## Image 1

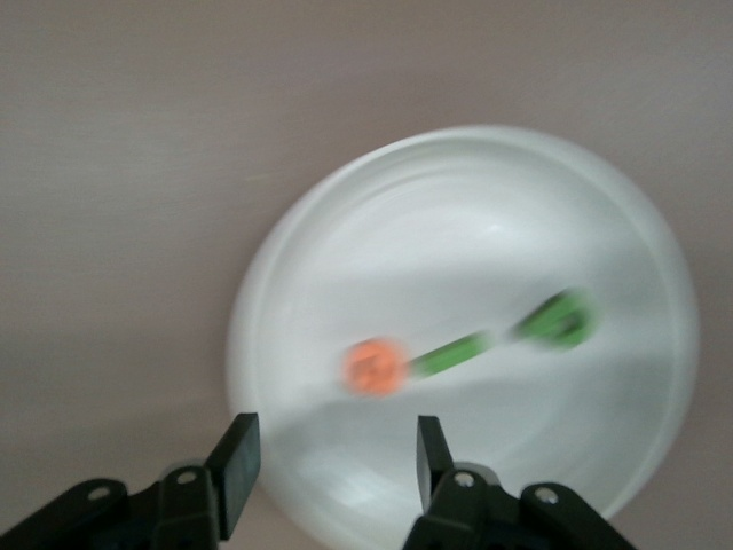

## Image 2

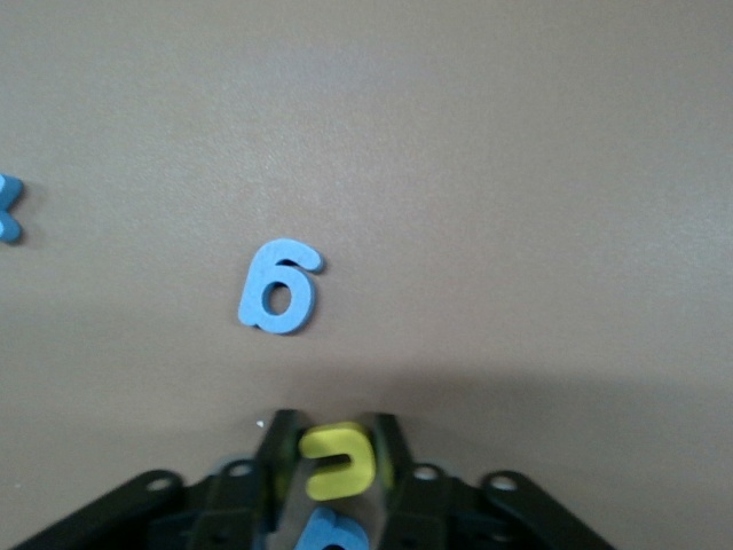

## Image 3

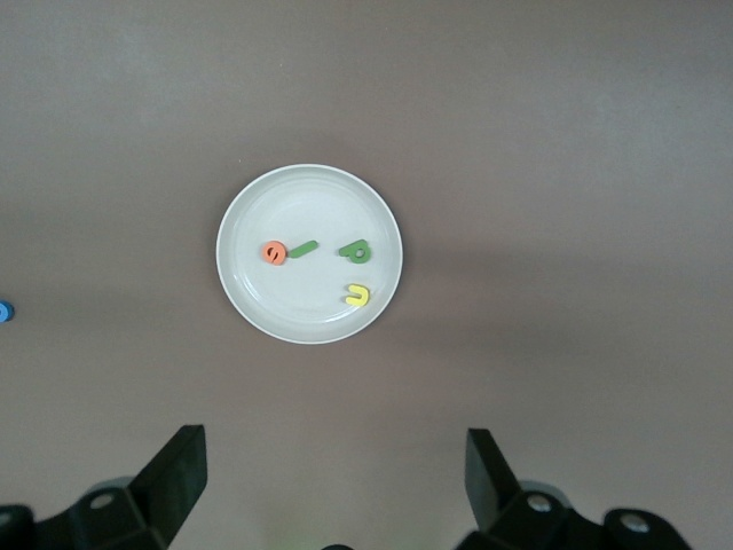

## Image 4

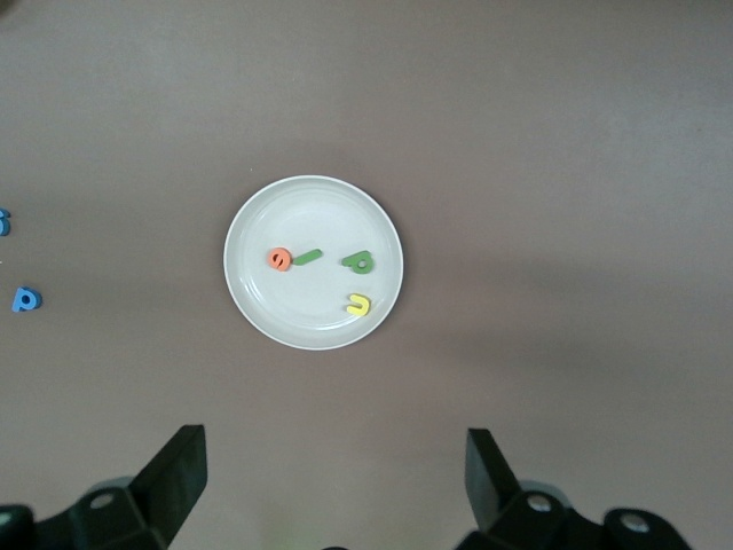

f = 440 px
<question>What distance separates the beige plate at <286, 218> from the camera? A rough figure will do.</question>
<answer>The camera is 50 centimetres from the beige plate at <286, 218>.</answer>
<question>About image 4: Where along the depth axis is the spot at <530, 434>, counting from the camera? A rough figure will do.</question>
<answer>The camera is 56 centimetres from the spot at <530, 434>.</answer>
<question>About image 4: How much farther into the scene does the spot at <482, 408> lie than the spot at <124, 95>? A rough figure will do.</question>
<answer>I'd say 8 centimetres.</answer>
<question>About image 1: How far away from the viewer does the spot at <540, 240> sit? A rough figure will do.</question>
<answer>It's roughly 21 centimetres from the lens.</answer>
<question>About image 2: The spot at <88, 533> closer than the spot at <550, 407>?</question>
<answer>Yes</answer>
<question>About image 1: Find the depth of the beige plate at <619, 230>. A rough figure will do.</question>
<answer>Maybe 20 centimetres.</answer>
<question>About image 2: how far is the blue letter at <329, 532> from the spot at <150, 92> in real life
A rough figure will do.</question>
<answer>I'd say 17 centimetres.</answer>
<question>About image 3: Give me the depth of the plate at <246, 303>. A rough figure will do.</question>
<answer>Estimated at 50 centimetres.</answer>
